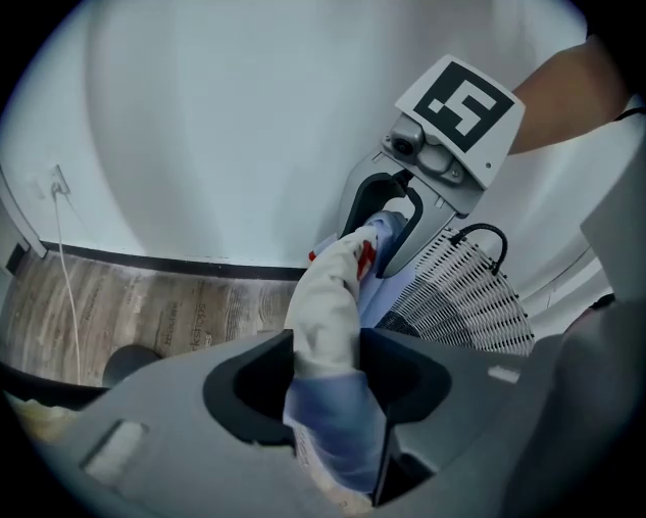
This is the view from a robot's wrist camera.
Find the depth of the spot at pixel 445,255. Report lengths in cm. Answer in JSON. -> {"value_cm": 26.6}
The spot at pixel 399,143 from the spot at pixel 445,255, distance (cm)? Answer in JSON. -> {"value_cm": 26.4}
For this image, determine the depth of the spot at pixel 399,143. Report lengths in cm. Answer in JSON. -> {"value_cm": 10.3}
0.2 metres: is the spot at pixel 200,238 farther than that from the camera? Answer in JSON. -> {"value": true}
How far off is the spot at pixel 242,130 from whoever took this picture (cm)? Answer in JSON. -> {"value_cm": 17.5}
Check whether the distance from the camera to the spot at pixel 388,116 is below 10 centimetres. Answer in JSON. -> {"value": false}
